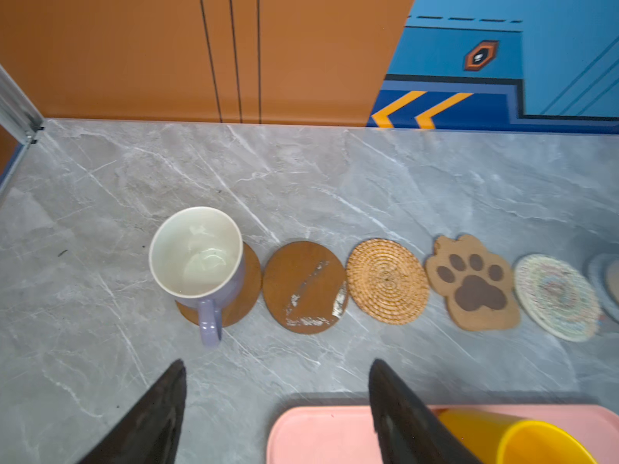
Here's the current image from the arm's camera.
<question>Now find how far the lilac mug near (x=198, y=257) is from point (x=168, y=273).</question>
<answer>~6.4 cm.</answer>
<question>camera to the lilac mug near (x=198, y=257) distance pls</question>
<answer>~31.2 cm.</answer>
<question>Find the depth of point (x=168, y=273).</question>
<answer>~24.9 cm.</answer>
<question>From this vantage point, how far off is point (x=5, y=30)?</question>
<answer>~30.4 cm.</answer>
